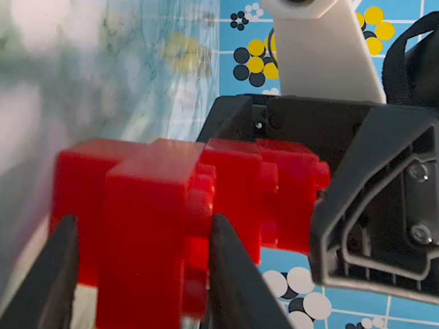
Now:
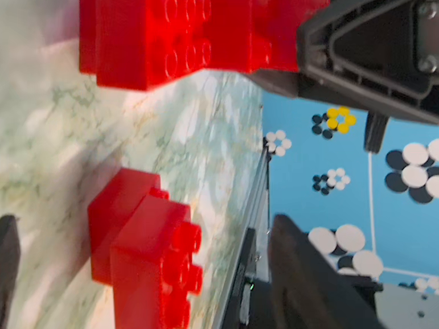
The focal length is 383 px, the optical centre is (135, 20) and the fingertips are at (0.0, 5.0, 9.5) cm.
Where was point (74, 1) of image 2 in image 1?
[46, 179]
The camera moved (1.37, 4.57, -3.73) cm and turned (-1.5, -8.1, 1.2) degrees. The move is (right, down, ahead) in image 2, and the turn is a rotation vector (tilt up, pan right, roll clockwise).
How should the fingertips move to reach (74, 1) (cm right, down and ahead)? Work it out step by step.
Same point in image 1: (46, 179)
Lens distortion: small
Without the rotation = (46, 179) rotated by (1.5, 8.1, -1.2) degrees = (105, 165)
Disparity in y = 165 - 1 = 164 px
Pixels from centre = 165 - 20 = 145 px
Depth = (focal length * move down - pixels from centre * move ahead) / disparity = (383 * 4.57 - 145 * (-3.73)) / 164 = (1750.31 - (-540.85)) / 164 = 2291.16 / 164 = 14.0 cm
Right of the camera = (x - centre x) * depth / focal length = (74 - 135) * 14.0 / 383 = -2.2 cm
Down from the camera = (y - centre y) * depth / focal length = (1 - 20) * 14.0 / 383 = -0.7 cm
Offset = (right, down, depth) - fingertips = (-2.2, -0.7, 14.0) - (0.0, 5.0, 9.5) = (-2.2, -5.7, 4.5) cm
Is that point where the fingertips would close? no
